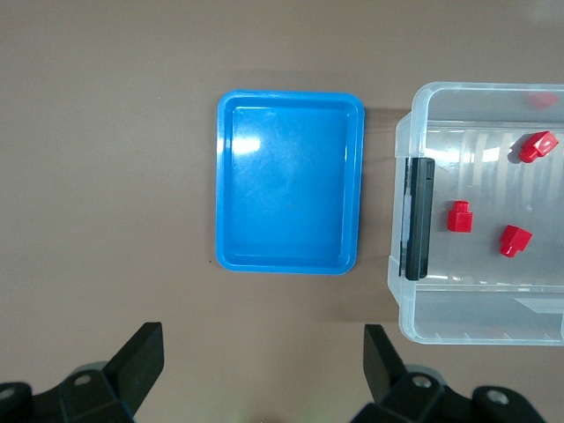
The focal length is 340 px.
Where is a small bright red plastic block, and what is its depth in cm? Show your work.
Location: (515, 238)
Endpoints: (506, 256), (521, 228)
Size in pixels = sqrt((521 - 506)^2 + (256 - 228)^2) = 32 px
Real size ≈ 5.8 cm
Depth = focal length * real size / size in pixels = 340 * 5.8 / 32 = 61.6 cm
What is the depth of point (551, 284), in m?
0.67
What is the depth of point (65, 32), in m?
0.62
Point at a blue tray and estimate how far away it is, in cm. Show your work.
Location: (291, 145)
Endpoints: (285, 272), (291, 92)
Size in pixels = sqrt((291 - 285)^2 + (272 - 92)^2) = 180 px
Real size ≈ 33.1 cm
Depth = focal length * real size / size in pixels = 340 * 33.1 / 180 = 62.5 cm
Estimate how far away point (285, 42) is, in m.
0.62
